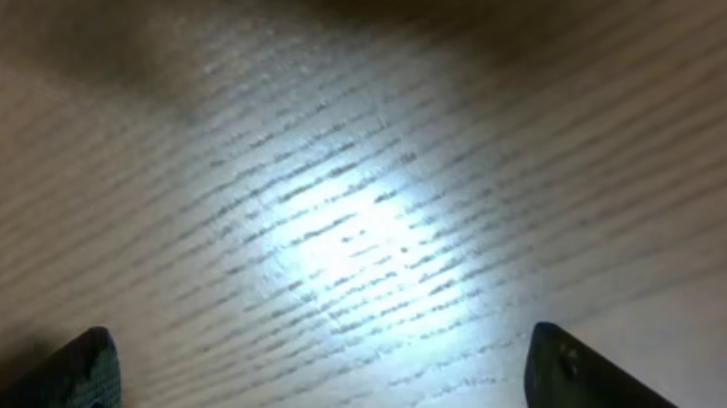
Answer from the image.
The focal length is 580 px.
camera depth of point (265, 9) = 12 centimeters
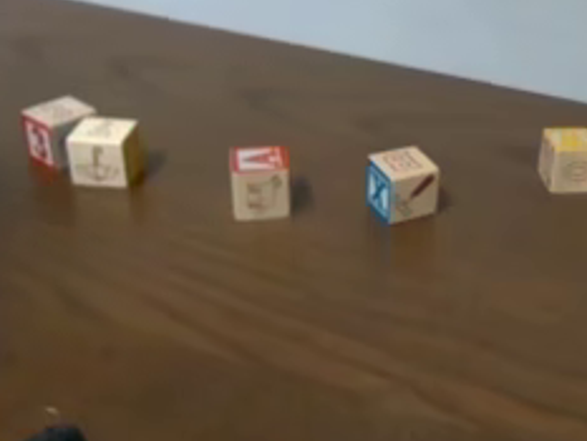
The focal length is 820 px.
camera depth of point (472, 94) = 59 centimeters
